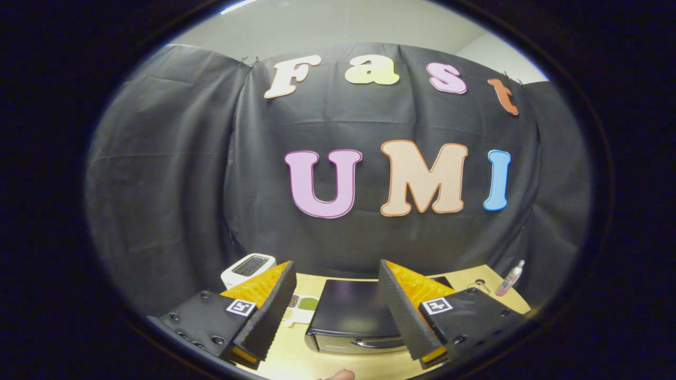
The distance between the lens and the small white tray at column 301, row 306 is 46.3 centimetres.
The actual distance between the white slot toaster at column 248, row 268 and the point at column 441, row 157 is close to 81.8 centimetres.
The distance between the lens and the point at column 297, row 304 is 47.4 centimetres.
